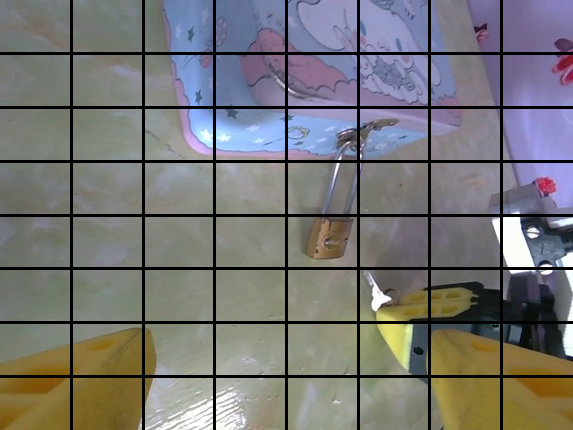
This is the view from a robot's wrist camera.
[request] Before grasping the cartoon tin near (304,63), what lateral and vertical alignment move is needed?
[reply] 0.005m to the right and 0.057m up should do it.
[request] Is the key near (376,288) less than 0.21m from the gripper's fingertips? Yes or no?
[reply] Yes.
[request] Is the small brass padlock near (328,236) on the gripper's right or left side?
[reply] The small brass padlock near (328,236)? right.
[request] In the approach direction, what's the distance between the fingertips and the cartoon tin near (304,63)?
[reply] Roughly 0.082m ahead of the tips.
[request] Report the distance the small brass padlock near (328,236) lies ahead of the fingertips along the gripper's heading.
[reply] 0.110m or so.
